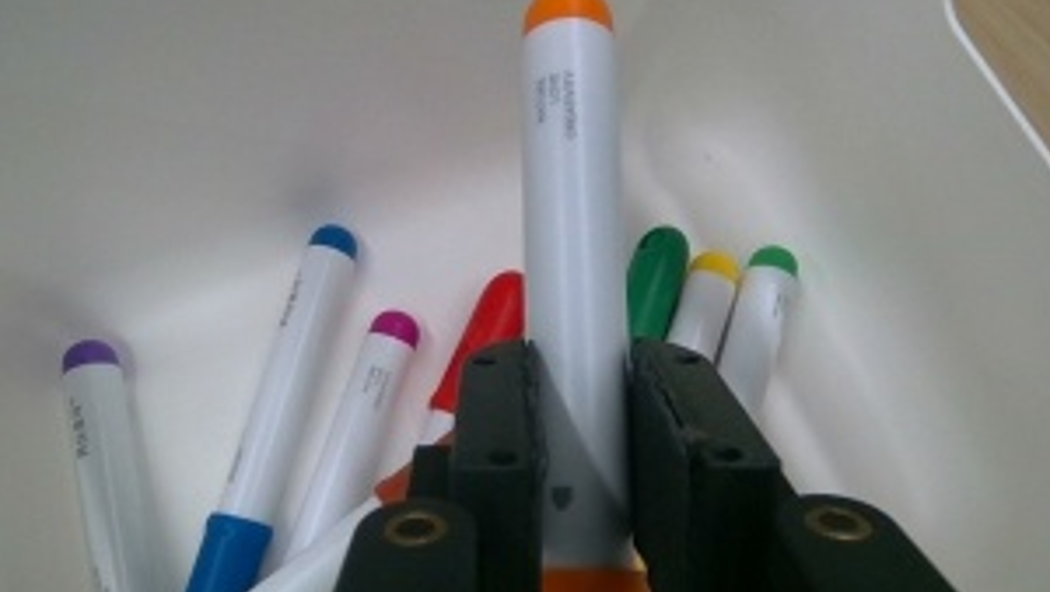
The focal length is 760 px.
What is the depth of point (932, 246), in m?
0.190
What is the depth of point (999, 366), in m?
0.183
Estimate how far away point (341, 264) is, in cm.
22.0
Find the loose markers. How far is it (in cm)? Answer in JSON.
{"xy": [281, 401], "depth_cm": 20.9}
